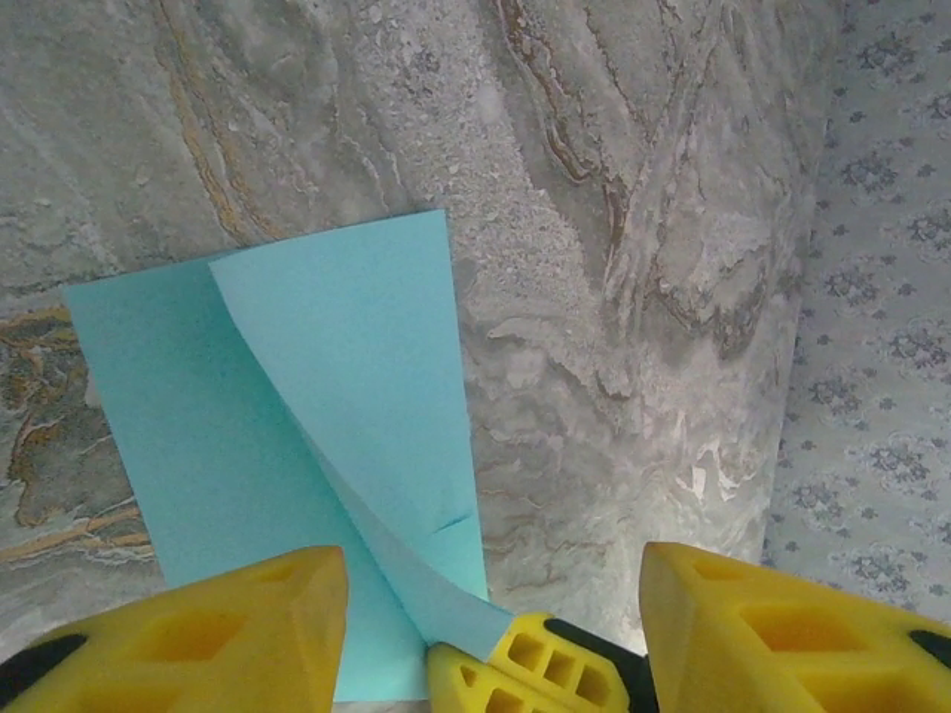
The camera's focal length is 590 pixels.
To be level with the paper seen at (312, 403), the gripper must still advance 6.0cm.
Measured against the claw, the paper seen at (312, 403) lies left.
